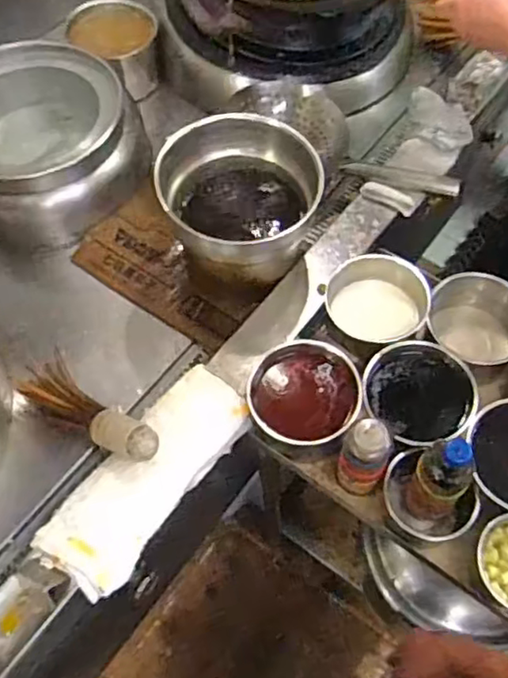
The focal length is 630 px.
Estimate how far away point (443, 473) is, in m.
0.797
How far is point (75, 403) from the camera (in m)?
0.884
